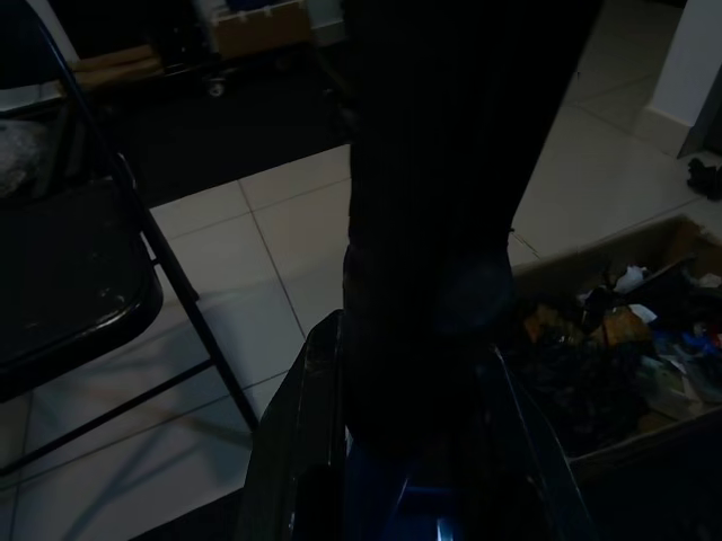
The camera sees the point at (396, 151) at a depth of 6.8 centimetres.
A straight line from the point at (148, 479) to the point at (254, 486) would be 96.2 centimetres long.
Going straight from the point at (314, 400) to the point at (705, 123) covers 158.6 centimetres.
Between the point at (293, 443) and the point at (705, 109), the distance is 155.6 centimetres.
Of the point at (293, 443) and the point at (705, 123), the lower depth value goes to the point at (293, 443).
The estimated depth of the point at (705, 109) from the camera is 119.6 centimetres.
